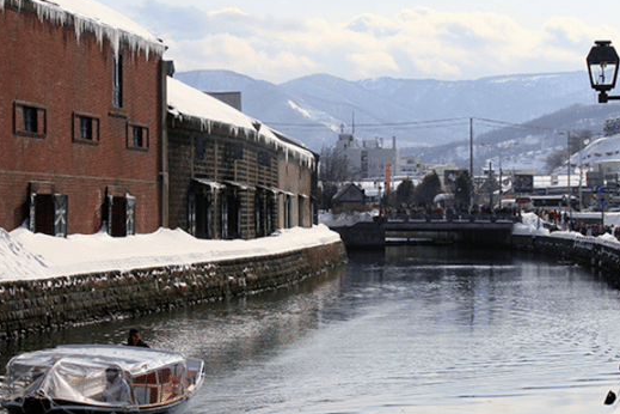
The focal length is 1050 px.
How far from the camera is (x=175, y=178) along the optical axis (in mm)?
49879

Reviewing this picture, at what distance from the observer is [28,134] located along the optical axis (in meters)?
37.3

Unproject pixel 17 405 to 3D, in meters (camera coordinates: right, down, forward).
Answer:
(-4.77, 3.22, 17.00)

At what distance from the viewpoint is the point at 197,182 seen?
51952mm

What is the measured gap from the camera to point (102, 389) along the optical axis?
711 inches

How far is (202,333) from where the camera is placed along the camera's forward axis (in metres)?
33.4

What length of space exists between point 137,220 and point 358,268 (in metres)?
31.2

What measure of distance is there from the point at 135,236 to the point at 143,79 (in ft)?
24.0

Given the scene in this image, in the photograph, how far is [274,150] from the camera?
223 feet

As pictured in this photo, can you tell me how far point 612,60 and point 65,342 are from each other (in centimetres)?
1685

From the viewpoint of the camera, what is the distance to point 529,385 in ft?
78.8

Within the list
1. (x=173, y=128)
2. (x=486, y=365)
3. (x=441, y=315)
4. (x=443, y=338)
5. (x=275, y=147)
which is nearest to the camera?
(x=486, y=365)

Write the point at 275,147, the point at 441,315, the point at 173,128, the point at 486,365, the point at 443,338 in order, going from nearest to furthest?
the point at 486,365, the point at 443,338, the point at 441,315, the point at 173,128, the point at 275,147

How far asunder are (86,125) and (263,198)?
23435 mm

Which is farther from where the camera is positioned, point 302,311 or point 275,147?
point 275,147

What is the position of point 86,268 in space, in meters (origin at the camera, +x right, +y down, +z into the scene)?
(-7.54, 2.08, 35.23)

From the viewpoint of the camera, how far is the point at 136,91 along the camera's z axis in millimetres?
46061

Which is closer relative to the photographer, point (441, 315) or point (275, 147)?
point (441, 315)

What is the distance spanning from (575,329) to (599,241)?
44154 millimetres

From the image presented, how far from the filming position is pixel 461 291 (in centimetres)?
5498

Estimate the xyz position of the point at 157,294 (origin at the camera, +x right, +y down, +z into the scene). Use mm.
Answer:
(-5740, 3297, 39326)

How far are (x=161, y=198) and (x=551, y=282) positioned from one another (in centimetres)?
2511

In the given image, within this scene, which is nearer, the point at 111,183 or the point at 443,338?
the point at 443,338
